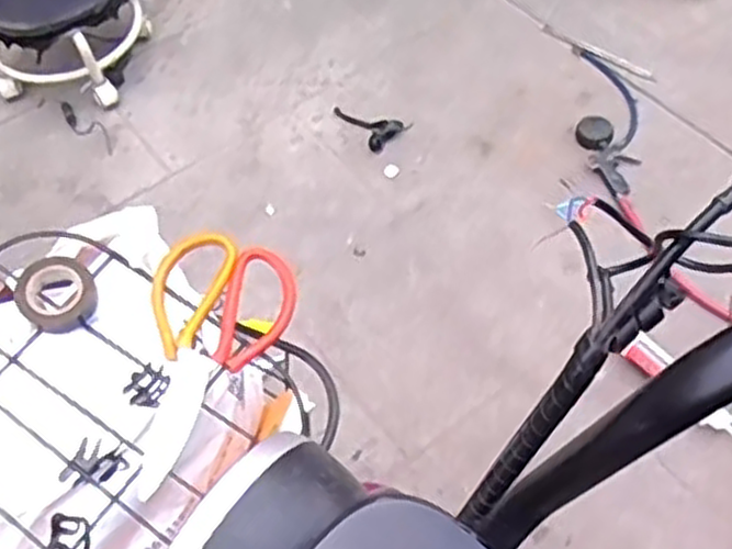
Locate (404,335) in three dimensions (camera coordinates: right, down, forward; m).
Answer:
(0.065, 0.102, 1.377)

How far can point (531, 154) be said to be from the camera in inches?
61.37

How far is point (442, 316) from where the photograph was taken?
1364 mm

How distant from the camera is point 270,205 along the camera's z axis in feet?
5.10

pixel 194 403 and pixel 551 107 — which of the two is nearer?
pixel 194 403

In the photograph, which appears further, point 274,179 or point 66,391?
point 274,179

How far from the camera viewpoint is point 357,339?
1438 millimetres

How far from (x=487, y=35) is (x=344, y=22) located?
0.33 m

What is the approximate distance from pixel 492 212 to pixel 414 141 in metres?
0.25

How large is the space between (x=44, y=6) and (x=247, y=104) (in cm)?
45.2

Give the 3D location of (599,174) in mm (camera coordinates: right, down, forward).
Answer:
(438, -188, 1522)

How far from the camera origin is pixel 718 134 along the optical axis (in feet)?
5.16

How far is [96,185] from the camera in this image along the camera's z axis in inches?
66.71

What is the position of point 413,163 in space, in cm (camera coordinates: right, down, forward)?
(9.3, -21.9, 160.6)

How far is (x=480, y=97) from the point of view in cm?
166.8

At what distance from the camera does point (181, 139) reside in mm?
1725

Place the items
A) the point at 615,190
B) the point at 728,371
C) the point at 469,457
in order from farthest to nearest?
the point at 615,190 → the point at 469,457 → the point at 728,371

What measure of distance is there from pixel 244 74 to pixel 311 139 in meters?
0.26

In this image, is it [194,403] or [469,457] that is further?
[469,457]

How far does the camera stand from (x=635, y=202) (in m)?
1.51

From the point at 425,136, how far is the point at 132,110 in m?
0.64

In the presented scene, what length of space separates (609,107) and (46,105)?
1.20 meters

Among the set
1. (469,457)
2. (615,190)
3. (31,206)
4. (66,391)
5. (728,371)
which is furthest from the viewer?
(31,206)
